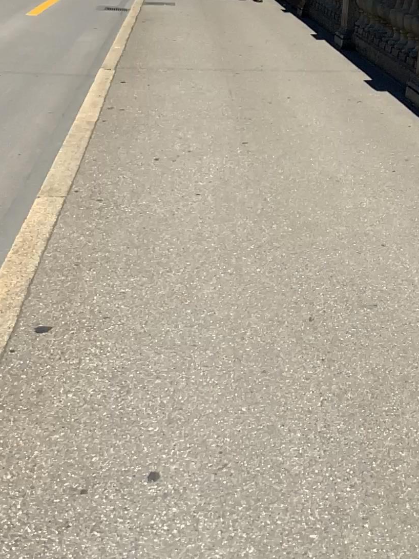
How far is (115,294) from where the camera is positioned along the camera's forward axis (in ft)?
10.4

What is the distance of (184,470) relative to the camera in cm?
220

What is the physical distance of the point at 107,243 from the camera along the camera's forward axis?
3615 millimetres

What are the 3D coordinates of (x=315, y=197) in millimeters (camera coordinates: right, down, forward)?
(542, -418, 4162)

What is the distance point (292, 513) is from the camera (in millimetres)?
2054

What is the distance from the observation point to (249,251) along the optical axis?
355 centimetres

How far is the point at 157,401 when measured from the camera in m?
2.50

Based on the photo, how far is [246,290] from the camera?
3210 millimetres

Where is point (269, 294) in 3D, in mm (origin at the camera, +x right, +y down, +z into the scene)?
(232, 56, 3180)

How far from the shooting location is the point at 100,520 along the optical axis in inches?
79.9

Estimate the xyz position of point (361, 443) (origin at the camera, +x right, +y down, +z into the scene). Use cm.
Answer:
(42, 46, 230)

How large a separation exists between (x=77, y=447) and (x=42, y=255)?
1.38 m

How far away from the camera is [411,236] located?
3721mm
